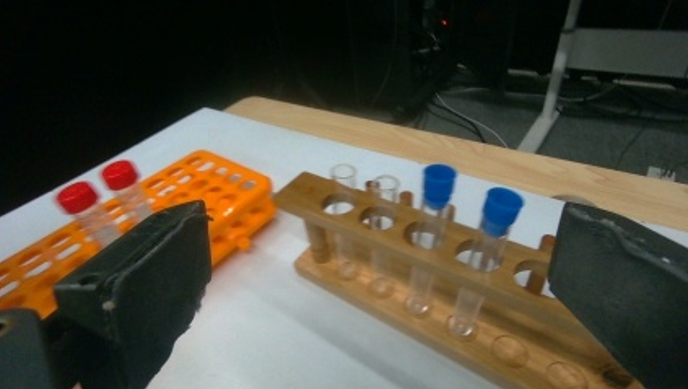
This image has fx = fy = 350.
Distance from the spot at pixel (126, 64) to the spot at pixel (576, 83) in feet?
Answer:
6.5 feet
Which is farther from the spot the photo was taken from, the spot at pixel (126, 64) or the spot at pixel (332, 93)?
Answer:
the spot at pixel (332, 93)
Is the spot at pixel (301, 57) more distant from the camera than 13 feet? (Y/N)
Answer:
N
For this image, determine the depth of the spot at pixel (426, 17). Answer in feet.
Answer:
5.9 feet
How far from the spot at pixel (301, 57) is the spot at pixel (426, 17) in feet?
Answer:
2.4 feet
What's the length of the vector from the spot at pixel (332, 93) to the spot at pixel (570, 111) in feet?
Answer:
3.6 feet
